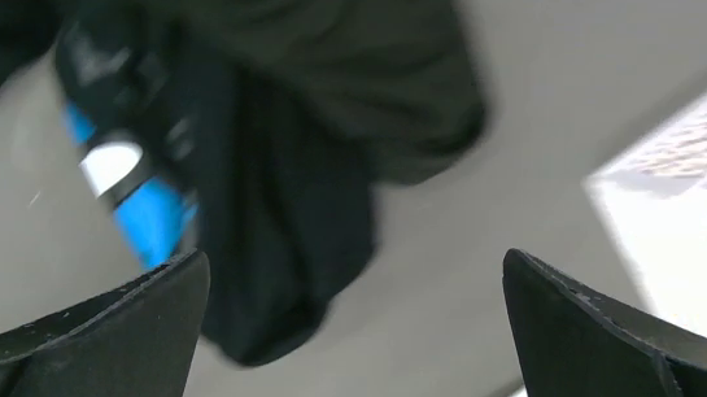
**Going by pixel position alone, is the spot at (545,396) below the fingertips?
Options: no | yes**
yes

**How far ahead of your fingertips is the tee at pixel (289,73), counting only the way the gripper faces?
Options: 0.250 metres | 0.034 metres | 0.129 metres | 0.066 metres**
0.129 metres

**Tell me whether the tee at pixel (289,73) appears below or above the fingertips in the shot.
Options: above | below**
above

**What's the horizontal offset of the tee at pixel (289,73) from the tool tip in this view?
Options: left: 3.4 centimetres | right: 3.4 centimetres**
left: 3.4 centimetres

